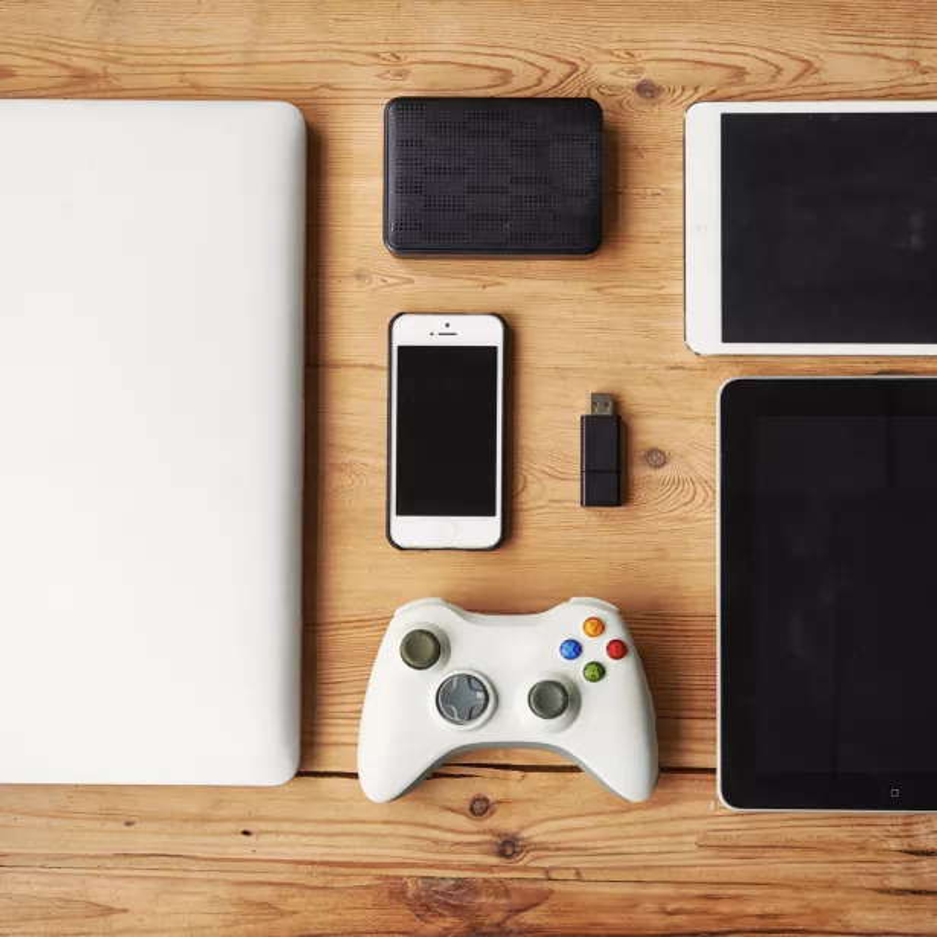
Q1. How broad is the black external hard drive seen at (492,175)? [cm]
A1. Just about 11.6 centimetres.

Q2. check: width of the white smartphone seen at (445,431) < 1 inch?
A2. No.

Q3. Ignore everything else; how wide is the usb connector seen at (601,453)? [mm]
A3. I'd put it at 21 millimetres.

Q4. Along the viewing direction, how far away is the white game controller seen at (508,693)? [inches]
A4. Roughly 26.0 inches.

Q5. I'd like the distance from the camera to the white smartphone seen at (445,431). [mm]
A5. I'd say 685 millimetres.

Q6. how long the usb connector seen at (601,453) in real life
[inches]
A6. About 2.4 inches, I think.

